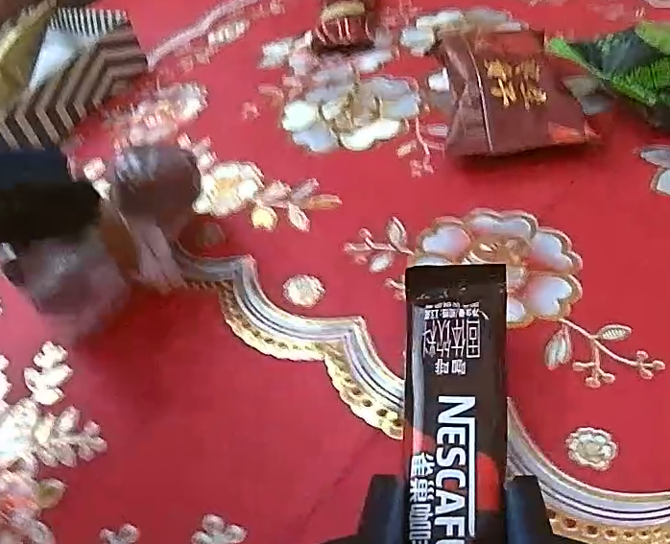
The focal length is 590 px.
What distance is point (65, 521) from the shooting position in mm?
154

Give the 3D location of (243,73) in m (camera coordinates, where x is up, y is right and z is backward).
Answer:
(0.102, -0.050, -0.291)

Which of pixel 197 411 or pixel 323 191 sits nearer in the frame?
pixel 197 411

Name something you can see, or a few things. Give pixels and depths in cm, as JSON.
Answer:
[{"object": "red floral tablecloth", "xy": [228, 486], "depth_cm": 14.8}]

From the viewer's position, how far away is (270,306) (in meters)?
0.183

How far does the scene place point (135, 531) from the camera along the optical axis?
0.480ft

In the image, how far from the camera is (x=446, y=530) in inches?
4.17

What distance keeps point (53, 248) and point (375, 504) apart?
127 millimetres

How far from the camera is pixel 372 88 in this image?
0.820 feet

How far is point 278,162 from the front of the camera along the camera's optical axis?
0.231 m

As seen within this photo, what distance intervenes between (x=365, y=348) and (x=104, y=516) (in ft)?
0.300

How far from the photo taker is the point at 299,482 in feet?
0.470

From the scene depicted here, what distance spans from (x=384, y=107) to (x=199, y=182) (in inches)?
3.28

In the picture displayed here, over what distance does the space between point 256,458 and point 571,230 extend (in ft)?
0.374

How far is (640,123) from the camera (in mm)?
195

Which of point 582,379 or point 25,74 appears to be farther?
point 25,74

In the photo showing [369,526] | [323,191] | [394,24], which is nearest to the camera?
[369,526]

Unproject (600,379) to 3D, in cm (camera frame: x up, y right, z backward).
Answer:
(-2.7, 6.7, -13.7)
